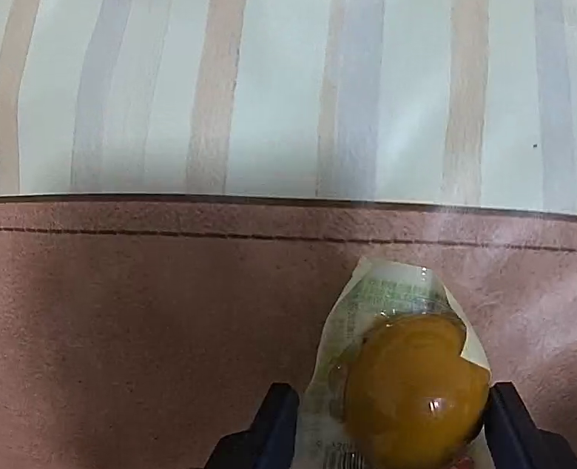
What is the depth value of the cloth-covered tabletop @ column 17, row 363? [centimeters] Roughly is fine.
approx. 16 centimeters
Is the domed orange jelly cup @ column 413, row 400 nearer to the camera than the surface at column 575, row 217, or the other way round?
the domed orange jelly cup @ column 413, row 400
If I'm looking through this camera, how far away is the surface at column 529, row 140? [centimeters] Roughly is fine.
approx. 14 centimeters
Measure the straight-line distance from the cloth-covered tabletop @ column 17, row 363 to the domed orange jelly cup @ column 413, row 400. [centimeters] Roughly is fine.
approx. 16 centimeters
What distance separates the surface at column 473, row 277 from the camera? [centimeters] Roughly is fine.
approx. 15 centimeters
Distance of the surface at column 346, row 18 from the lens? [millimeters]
approx. 150 millimeters
